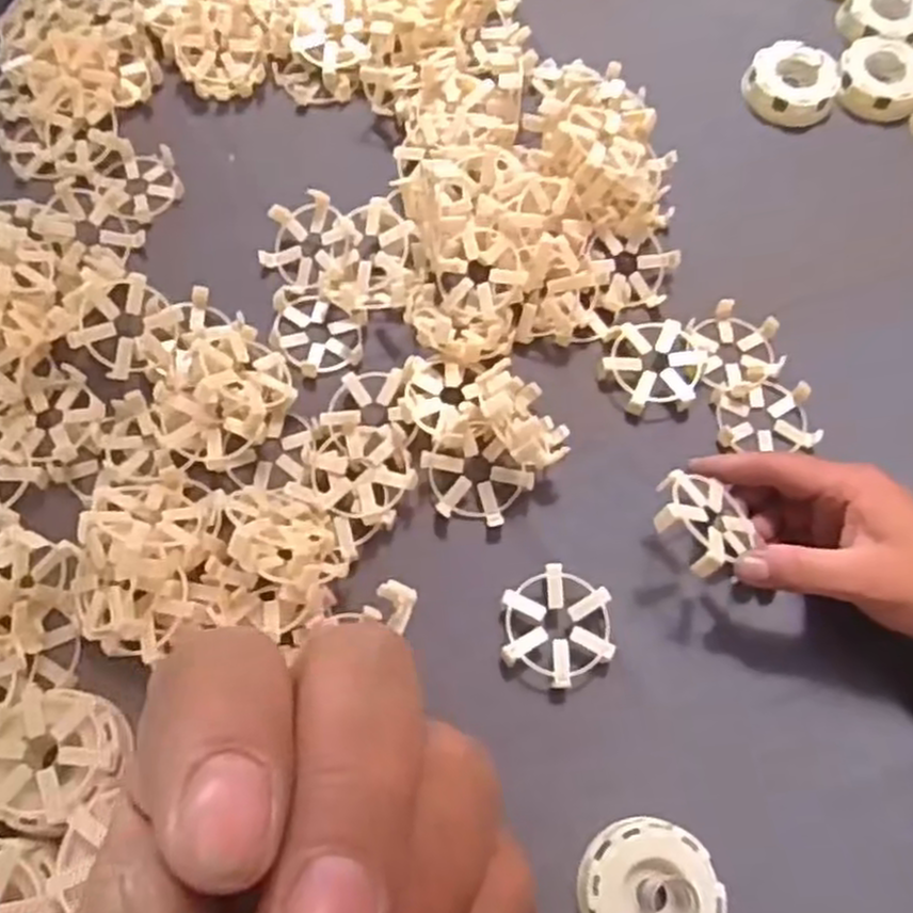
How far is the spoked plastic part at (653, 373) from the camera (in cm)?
51.9
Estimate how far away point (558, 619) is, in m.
0.440
